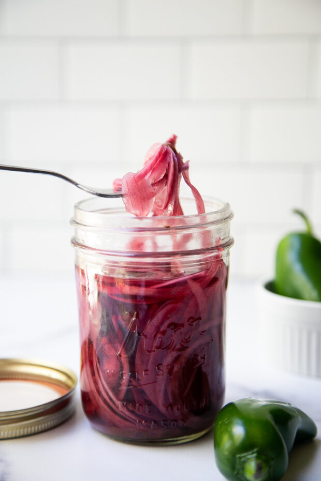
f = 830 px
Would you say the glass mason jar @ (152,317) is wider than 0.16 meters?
nope
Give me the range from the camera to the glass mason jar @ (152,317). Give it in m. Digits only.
0.431
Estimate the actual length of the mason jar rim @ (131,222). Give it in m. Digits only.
0.085
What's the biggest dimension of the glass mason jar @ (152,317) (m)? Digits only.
0.120
